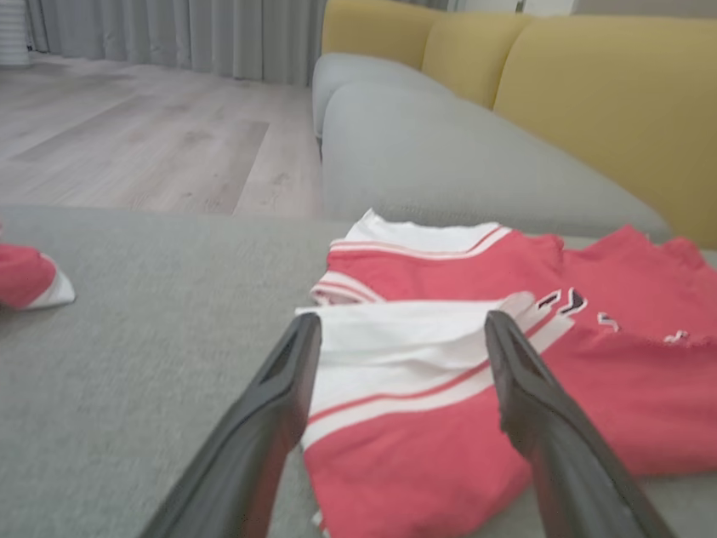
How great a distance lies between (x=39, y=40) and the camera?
3.129m

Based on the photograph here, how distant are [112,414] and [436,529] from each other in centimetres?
14.1

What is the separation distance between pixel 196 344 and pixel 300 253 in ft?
0.393

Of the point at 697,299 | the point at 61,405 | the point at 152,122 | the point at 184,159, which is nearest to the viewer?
the point at 61,405

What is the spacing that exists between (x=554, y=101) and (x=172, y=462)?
128.1cm

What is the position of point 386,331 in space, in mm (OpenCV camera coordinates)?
(14, 32, 208)

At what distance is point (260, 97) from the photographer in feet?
9.121

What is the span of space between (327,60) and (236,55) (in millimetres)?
1366

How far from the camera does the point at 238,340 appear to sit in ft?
0.744

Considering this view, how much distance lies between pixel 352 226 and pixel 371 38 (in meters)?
2.549

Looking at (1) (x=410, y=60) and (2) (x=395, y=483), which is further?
(1) (x=410, y=60)

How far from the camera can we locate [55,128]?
1.704 m

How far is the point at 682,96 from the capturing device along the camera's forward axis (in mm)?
716

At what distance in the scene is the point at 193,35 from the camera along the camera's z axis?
321.9cm

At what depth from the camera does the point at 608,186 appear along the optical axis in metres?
0.728

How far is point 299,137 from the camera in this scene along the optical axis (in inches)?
82.01

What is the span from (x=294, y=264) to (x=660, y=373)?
0.801 ft

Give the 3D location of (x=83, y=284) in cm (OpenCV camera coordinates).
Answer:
(-16.3, 1.0, 26.0)

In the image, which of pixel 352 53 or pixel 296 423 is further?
pixel 352 53

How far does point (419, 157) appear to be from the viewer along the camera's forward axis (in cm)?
68.1

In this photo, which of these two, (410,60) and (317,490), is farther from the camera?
(410,60)

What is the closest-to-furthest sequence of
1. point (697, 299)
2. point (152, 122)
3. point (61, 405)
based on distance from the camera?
1. point (61, 405)
2. point (697, 299)
3. point (152, 122)

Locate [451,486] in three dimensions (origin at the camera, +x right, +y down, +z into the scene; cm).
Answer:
(3.3, 7.9, 14.4)
